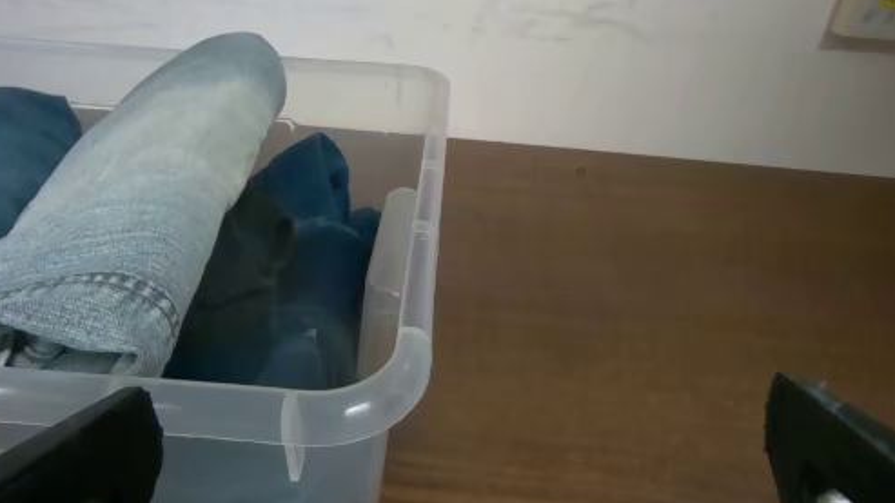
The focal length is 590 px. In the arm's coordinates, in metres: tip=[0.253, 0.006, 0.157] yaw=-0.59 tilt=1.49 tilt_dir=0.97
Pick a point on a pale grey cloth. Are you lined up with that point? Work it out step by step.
Pale grey cloth: at (86, 280)
Spot straight below the gripper: below the image
Gap right in the image ~ -0.092 m
Gap up in the image ~ 0.060 m
Image right, in the arm's axes = (cos(yaw), sin(yaw)) = (cos(-0.59), sin(-0.59)) = (0.831, -0.556)
Image up, in the arm's axes = (-sin(yaw), cos(yaw)) = (0.556, 0.831)
Move = gap right * image right + gap up * image up = -0.092 * (0.831, -0.556) + 0.060 * (0.556, 0.831) = (-0.043, 0.101) m
Goal = tip + move = (0.253, 0.006) + (-0.043, 0.101) = (0.210, 0.107) m
Length of the move = sqrt((-0.043)**2 + 0.101**2) = 0.110 m
Lined up (within 0.02 m)? 0.110 >= 0.02, so no
